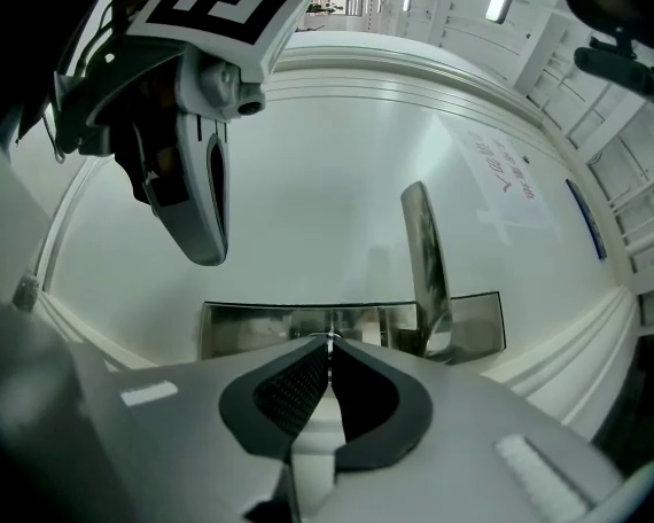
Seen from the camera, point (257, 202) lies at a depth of 205 millimetres.
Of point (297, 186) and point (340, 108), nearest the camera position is point (297, 186).
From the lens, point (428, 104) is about 290 millimetres away.
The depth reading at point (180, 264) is 182 millimetres.
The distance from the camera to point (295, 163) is 224 millimetres.
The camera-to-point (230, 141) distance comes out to 255 millimetres.
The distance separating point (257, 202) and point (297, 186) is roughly 55 millimetres.
